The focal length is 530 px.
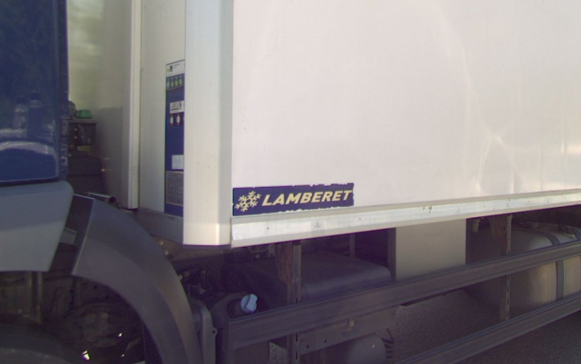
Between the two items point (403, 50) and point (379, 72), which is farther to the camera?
point (403, 50)

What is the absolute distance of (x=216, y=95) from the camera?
1903 mm

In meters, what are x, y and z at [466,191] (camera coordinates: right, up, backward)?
(0.91, -0.05, -2.69)

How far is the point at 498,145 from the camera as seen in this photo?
9.41ft

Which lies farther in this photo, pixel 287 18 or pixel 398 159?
pixel 398 159

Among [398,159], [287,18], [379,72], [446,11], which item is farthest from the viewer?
[446,11]

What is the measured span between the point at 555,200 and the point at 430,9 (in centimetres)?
151

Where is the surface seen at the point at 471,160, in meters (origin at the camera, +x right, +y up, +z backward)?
(0.95, 0.11, -2.72)

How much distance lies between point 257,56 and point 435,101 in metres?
1.07

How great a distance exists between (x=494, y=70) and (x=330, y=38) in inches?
51.4

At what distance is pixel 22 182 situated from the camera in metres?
1.56

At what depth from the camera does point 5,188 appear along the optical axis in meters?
1.56

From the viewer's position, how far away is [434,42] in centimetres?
251

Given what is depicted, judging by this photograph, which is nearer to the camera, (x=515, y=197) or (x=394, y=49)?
(x=394, y=49)

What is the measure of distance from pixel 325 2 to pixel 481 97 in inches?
48.7

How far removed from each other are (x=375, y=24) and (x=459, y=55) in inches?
29.5

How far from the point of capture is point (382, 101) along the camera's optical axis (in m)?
2.17

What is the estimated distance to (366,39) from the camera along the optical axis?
2.07 m

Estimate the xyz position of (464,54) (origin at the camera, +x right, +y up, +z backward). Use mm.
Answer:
(896, 630, -2660)

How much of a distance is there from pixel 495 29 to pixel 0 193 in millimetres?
2468

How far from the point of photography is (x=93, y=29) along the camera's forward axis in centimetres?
166

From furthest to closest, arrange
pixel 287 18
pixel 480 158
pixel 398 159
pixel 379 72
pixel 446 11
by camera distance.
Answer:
pixel 480 158 → pixel 446 11 → pixel 398 159 → pixel 379 72 → pixel 287 18

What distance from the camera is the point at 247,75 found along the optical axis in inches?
73.8
